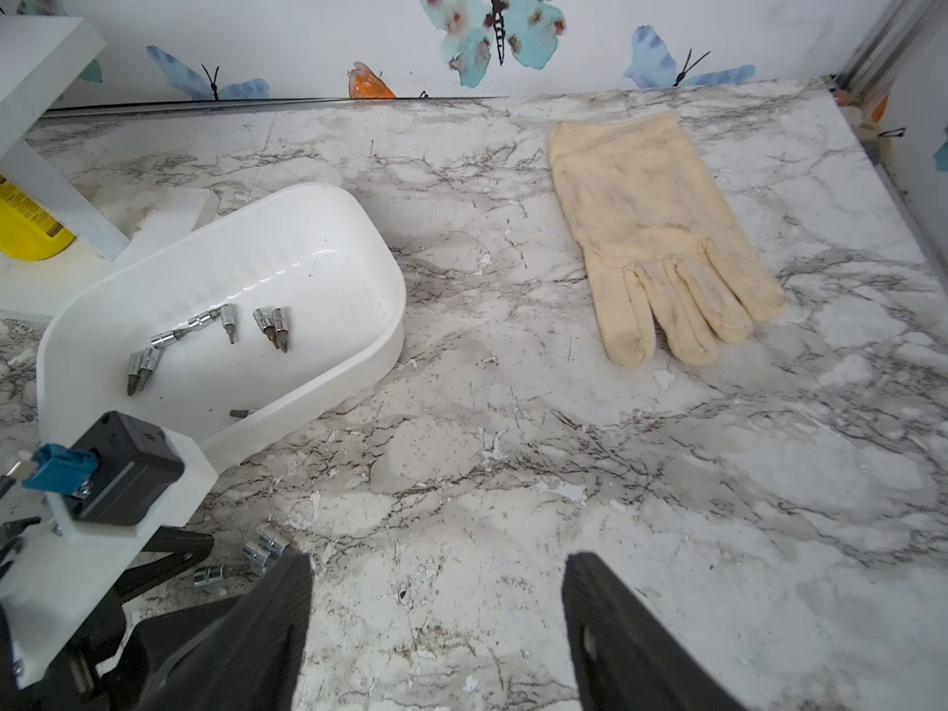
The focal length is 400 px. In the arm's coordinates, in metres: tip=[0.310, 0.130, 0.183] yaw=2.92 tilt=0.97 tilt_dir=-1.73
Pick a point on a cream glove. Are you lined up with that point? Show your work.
Cream glove: at (670, 258)
Going straight down, the gripper lands at: (454, 583)
Offset right in the picture ≈ 0.180 m
Offset up in the picture ≈ 0.216 m
Picture right, in the arm's axes = (cos(yaw), sin(yaw)) = (cos(2.92), sin(2.92)) = (-0.976, 0.220)
Picture up, in the arm's axes = (-sin(yaw), cos(yaw)) = (-0.220, -0.976)
Move = offset right × picture right + offset up × picture up = 0.180 × (-0.976, 0.220) + 0.216 × (-0.220, -0.976) = (-0.223, -0.171) m
New position = tip + move = (0.310, 0.130) + (-0.223, -0.171) = (0.087, -0.041) m
Length of the move = √((-0.223)² + (-0.171)²) = 0.281 m
Lined up (within 0.02 m)? 0.281 ≥ 0.02, so no
